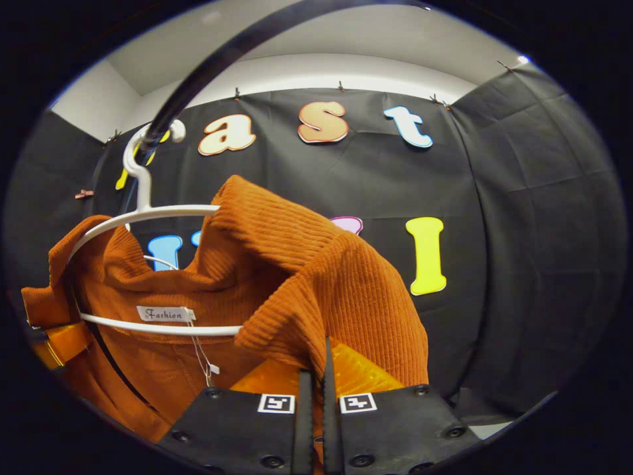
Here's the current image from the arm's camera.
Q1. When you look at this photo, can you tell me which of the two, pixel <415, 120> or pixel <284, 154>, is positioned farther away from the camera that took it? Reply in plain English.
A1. Seen from the camera, of pixel <415, 120> and pixel <284, 154> the further one is pixel <415, 120>.

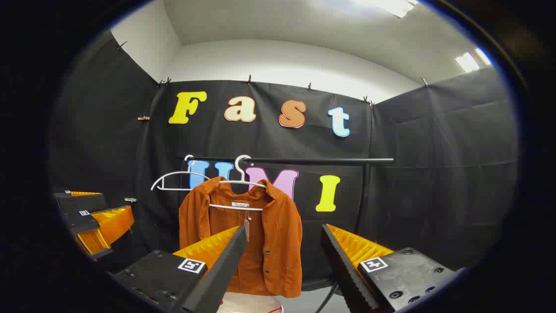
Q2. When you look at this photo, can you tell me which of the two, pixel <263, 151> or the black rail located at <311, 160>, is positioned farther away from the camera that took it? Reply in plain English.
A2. Seen from the camera, of pixel <263, 151> and the black rail located at <311, 160> the further one is pixel <263, 151>.

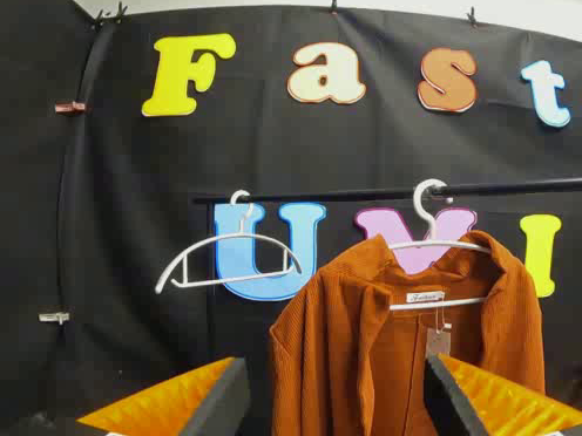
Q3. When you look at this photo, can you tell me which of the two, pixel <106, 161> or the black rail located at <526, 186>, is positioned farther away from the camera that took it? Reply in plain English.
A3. Seen from the camera, of pixel <106, 161> and the black rail located at <526, 186> the further one is pixel <106, 161>.

